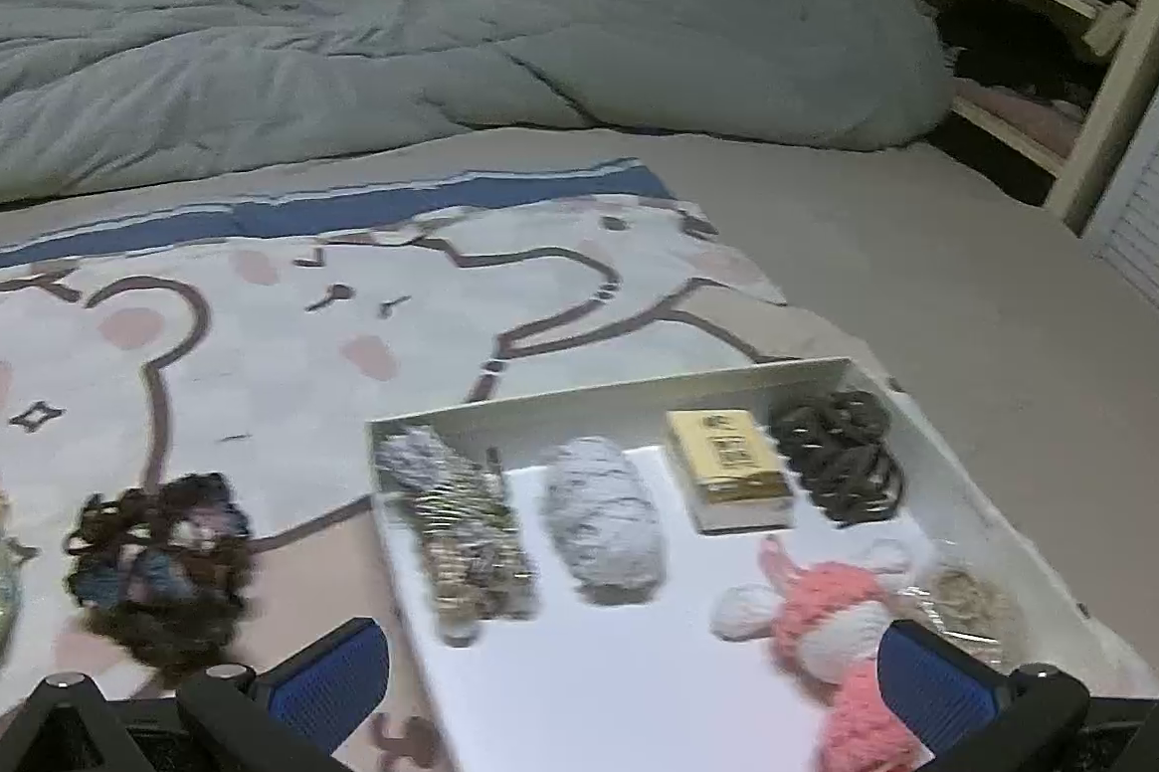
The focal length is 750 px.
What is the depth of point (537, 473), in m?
0.404
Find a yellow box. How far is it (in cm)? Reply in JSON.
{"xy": [727, 469], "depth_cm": 40.7}
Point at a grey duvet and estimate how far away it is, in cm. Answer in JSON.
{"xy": [337, 16], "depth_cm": 66.4}
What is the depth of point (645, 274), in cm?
57.4
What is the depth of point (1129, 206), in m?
0.913
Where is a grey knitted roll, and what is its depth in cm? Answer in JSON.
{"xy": [606, 523], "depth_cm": 34.4}
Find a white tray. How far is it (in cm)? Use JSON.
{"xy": [447, 682], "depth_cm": 30.7}
